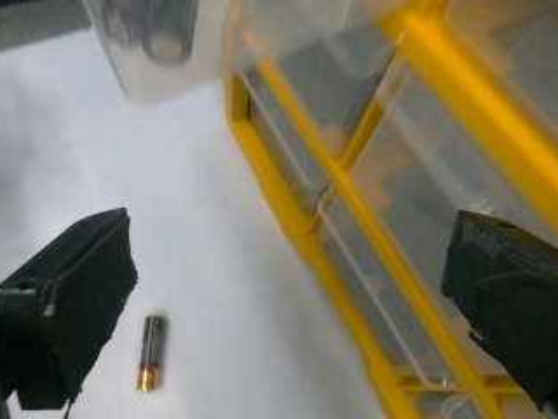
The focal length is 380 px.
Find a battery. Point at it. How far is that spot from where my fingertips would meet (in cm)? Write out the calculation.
Where the fingertips would meet: pixel (278, 231), depth ≈ 11.2 cm
Battery: pixel (150, 351), depth ≈ 26.7 cm
Forward = object depth − fingertip depth = 26.7 − 11.2 = 15.5 cm
Right of the fingertips ≈ -7.8 cm
Down from the fingertips ≈ 9.4 cm
Distance = √(forward² + right² + down²) = √(15.5² + (-7.8)² + 9.4²) = 19.7 cm
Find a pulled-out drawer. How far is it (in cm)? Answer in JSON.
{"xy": [159, 44], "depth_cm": 9.2}
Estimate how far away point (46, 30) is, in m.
1.218
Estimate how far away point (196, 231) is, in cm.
31.9
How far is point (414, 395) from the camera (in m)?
0.232
